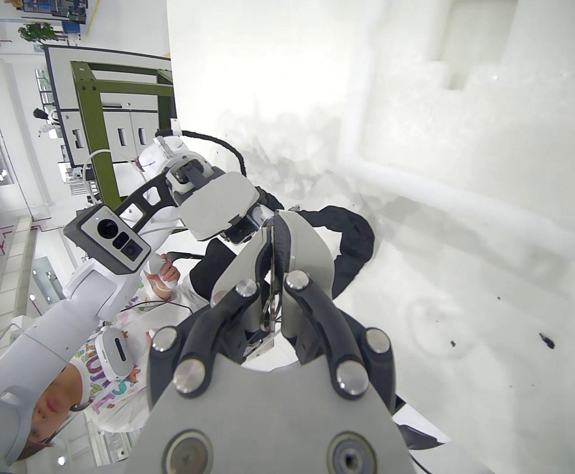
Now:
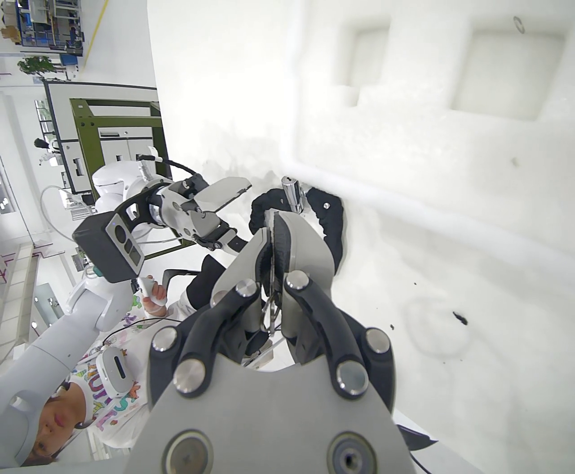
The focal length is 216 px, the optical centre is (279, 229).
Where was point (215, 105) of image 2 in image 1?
[242, 64]
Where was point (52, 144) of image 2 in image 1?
[51, 115]
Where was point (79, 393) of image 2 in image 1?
[76, 374]
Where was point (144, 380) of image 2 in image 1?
[144, 364]
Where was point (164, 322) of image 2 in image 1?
[168, 307]
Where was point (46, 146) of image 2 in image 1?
[46, 117]
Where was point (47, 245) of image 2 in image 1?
[46, 219]
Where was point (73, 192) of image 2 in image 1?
[73, 166]
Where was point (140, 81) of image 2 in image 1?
[144, 51]
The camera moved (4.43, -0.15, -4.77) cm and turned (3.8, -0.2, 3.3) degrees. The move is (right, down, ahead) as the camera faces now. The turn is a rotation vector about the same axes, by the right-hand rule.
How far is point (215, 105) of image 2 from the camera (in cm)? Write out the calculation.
Same point in image 1: (242, 64)
Lens distortion: too large to triangulate
Estimated depth ≈ 36.6 cm
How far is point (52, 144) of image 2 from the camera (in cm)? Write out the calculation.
Same point in image 1: (51, 115)
Lens distortion: too large to triangulate
Estimated depth ≈ 392.0 cm
